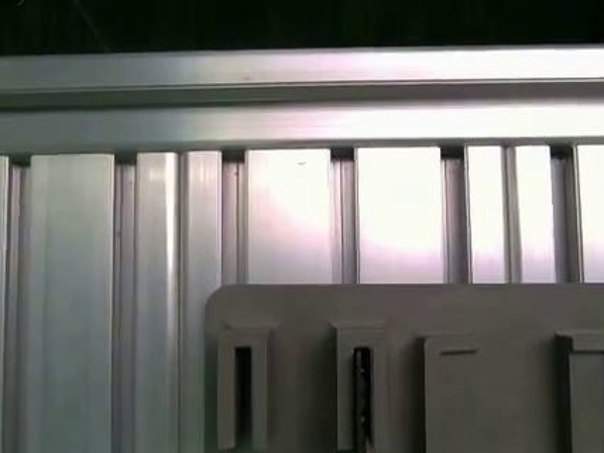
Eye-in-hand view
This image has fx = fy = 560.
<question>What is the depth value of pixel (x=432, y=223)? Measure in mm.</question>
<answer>200 millimeters.</answer>
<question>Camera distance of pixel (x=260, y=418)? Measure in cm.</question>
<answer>16.5 centimeters.</answer>
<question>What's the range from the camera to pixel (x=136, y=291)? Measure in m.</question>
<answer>0.199 meters.</answer>
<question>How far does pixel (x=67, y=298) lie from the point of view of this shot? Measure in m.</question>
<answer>0.199 meters.</answer>
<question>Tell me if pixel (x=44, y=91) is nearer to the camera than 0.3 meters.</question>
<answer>Yes.</answer>
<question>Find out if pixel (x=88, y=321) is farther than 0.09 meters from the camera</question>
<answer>Yes.</answer>
